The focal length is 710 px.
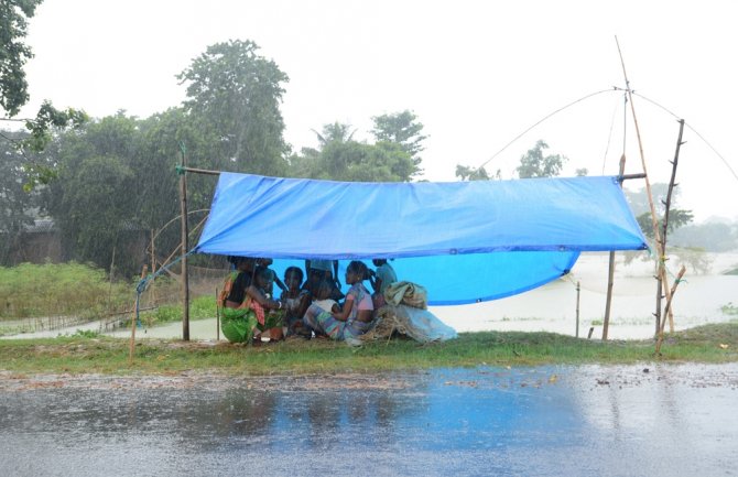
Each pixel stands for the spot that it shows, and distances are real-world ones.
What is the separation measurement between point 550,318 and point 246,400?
38.3ft

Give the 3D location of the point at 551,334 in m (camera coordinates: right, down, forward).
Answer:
(2.46, 1.29, 9.53)

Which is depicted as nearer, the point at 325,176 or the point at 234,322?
the point at 234,322

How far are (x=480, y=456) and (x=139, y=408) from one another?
9.95ft

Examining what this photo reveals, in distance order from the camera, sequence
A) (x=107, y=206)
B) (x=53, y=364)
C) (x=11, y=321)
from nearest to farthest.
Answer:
(x=53, y=364) < (x=11, y=321) < (x=107, y=206)

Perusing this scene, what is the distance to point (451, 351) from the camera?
8289mm

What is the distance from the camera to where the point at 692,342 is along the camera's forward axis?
892 cm

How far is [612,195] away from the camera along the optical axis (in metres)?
9.01

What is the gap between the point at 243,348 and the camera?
883 centimetres

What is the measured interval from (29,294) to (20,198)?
933 cm

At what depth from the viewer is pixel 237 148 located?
2683 cm

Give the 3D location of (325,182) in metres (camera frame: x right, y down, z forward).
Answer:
(-0.56, -0.73, 9.14)

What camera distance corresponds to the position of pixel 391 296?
8.95 metres

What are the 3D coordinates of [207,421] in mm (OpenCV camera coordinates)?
(-1231, 1395, 5387)

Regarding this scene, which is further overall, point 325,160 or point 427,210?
point 325,160

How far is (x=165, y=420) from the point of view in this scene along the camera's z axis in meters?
5.46

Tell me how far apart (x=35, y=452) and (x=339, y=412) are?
2.17 meters

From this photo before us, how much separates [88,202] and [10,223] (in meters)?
3.55

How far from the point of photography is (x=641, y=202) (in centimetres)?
5762

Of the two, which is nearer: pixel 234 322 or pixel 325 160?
pixel 234 322

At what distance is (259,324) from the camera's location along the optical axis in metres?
9.02

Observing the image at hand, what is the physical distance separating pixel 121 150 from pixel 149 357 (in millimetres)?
19144

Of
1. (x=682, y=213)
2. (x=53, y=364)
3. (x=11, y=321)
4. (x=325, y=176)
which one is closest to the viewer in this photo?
(x=53, y=364)
